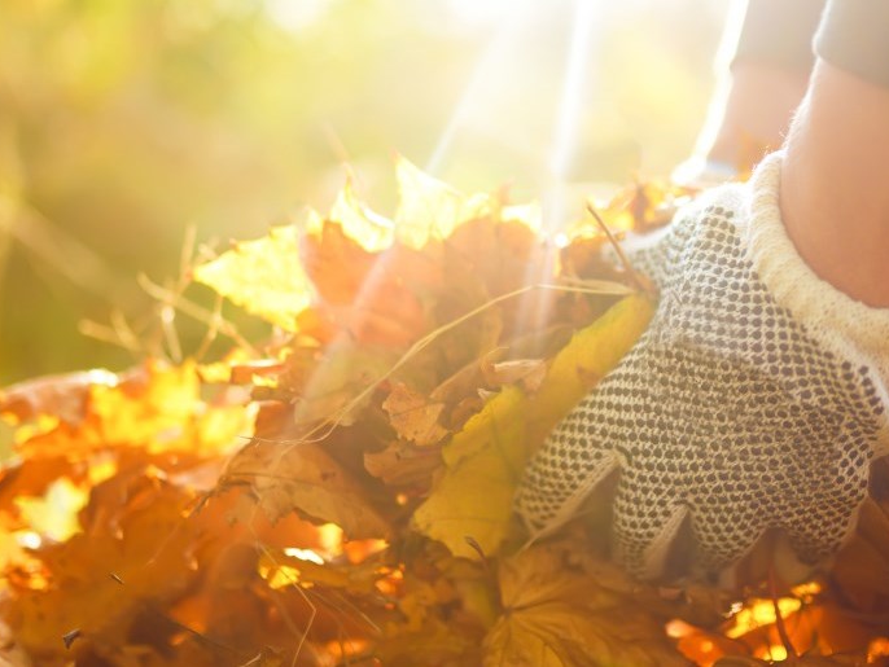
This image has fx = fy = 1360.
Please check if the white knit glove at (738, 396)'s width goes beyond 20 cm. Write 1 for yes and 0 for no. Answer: 0
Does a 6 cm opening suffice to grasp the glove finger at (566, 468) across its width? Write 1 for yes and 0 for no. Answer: 1
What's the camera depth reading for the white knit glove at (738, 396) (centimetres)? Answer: The white knit glove at (738, 396) sits about 49.9 cm away.
